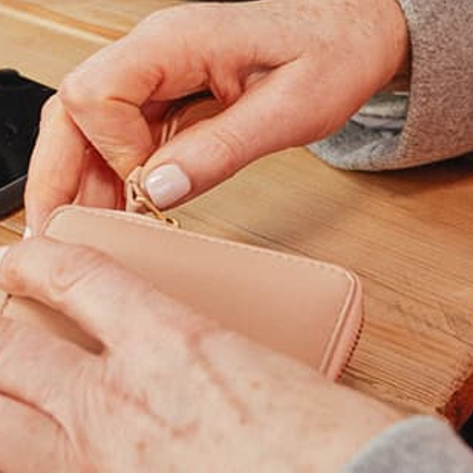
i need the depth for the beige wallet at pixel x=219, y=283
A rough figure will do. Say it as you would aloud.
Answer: Fifty-four centimetres.
